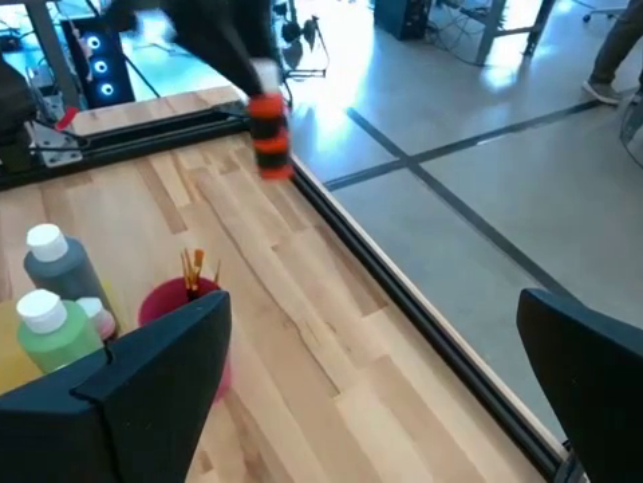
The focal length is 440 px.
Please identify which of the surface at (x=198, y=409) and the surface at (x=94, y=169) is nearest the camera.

The surface at (x=198, y=409)

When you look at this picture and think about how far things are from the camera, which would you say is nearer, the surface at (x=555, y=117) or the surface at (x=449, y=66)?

The surface at (x=555, y=117)

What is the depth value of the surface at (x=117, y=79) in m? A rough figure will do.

2.2 m

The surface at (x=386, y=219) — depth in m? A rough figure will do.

1.9 m

